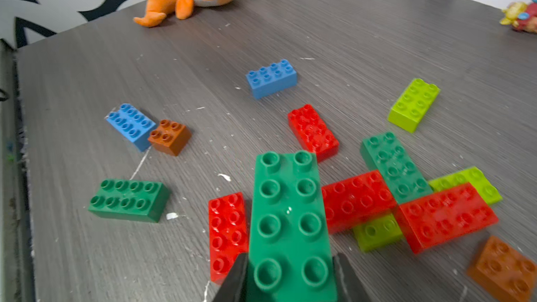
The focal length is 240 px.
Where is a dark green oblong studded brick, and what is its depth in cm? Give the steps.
Location: (289, 209)
Edges: (250, 235), (327, 232)
Size in pixels = √((327 − 250)² + (235 − 232)²) = 77 px
Physical size ≈ 2.9 cm
Depth = focal length × physical size ÷ size in pixels = 240 × 2.9 ÷ 77 = 9.0 cm
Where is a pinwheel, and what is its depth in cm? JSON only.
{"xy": [444, 216], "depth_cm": 17.9}
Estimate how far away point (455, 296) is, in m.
0.178
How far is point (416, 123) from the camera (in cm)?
25.9
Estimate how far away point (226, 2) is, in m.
0.499
